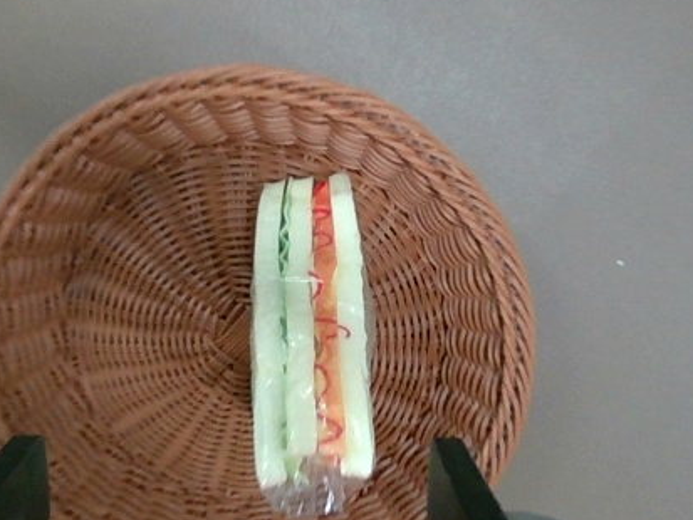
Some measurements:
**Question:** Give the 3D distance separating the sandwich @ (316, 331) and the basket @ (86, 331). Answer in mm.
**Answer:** 162 millimeters

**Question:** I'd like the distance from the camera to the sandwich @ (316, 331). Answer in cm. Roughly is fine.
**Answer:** 28 centimeters

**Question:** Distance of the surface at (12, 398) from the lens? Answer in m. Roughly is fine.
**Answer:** 0.34 meters

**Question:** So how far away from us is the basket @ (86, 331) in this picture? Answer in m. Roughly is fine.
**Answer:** 0.37 meters

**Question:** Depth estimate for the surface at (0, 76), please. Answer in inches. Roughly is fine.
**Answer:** 14 inches

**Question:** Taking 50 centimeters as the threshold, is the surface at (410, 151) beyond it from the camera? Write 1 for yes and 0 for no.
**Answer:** 0

